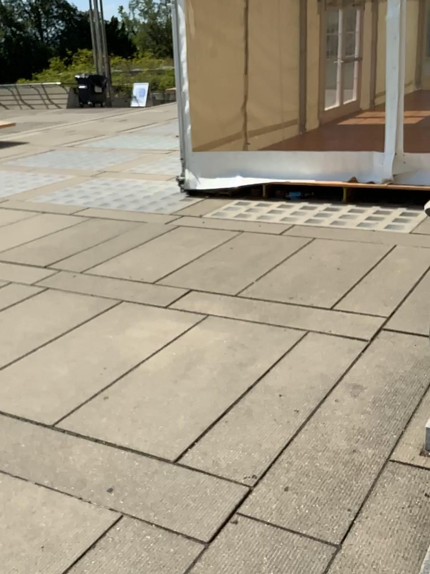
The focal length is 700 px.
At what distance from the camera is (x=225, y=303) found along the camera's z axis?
4.99 metres

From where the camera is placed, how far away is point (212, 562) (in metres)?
2.57

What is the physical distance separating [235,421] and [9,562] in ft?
4.33

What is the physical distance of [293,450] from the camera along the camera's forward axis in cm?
325

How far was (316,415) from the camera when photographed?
3.55 meters

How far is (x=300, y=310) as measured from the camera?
484 cm

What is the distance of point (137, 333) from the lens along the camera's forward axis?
4.57m

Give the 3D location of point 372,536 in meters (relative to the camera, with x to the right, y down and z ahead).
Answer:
(0.60, 0.94, 2.67)

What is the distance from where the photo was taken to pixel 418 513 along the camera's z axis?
280 cm

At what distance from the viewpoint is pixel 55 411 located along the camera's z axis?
368 centimetres

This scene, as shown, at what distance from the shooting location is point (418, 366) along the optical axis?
4041 millimetres

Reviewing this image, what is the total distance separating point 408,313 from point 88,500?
265 cm

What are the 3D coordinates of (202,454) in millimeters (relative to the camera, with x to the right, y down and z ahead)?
(-57, 775, 3238)

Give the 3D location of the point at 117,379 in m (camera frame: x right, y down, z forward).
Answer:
(-0.56, 0.53, 3.99)
